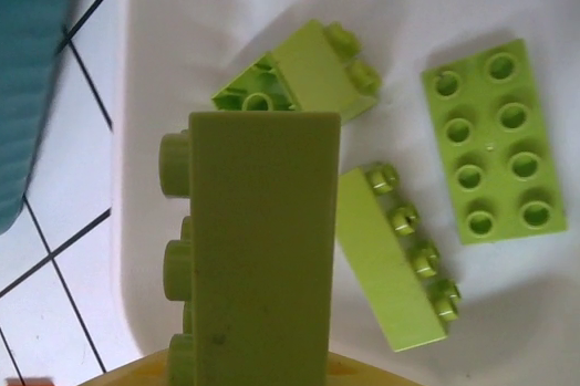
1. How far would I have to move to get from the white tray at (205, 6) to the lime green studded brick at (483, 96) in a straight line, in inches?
Around 4.4 inches.
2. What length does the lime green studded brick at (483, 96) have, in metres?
Somewhere around 0.062 metres.
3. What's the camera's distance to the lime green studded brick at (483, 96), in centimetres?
Looks like 14.6 centimetres.
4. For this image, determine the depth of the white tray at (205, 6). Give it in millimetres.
Roughly 180 millimetres.
